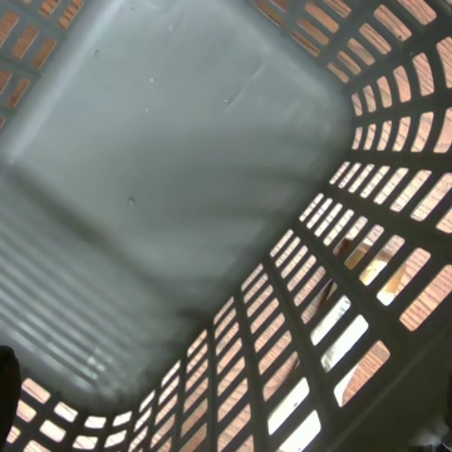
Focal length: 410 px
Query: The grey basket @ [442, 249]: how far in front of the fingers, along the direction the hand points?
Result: 0.063 m ahead.
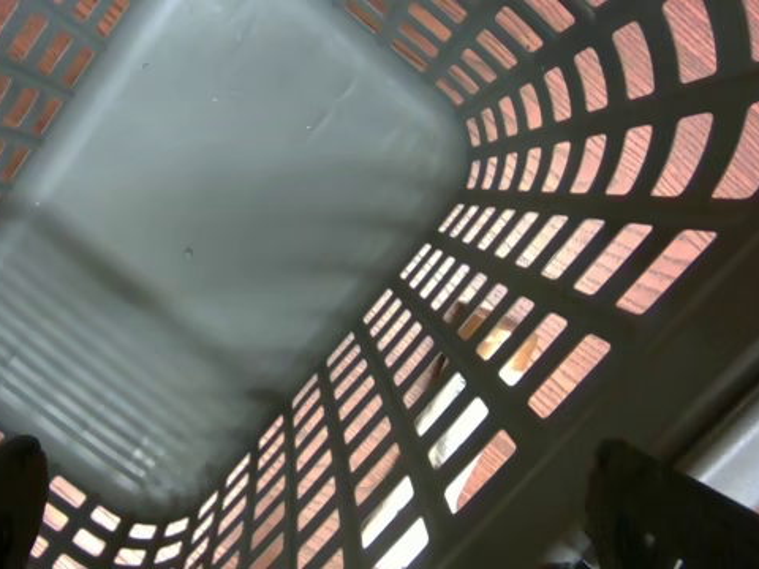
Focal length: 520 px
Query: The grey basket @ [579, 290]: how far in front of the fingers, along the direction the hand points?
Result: 0.076 m ahead.
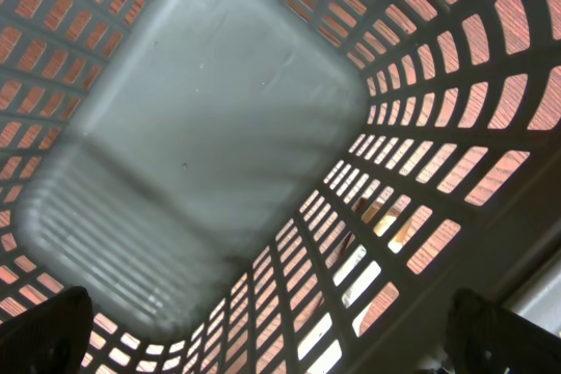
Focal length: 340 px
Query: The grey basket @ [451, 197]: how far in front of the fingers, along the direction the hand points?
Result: 0.064 m ahead.
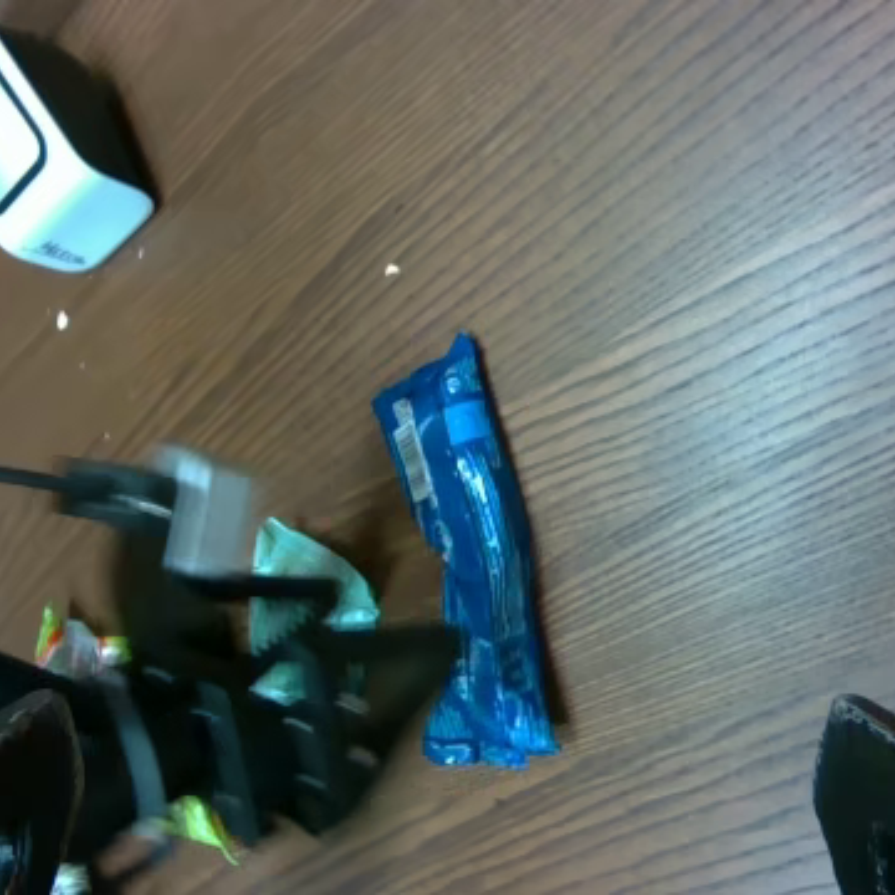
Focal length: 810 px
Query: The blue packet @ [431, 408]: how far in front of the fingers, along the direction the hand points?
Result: 0.274 m ahead.
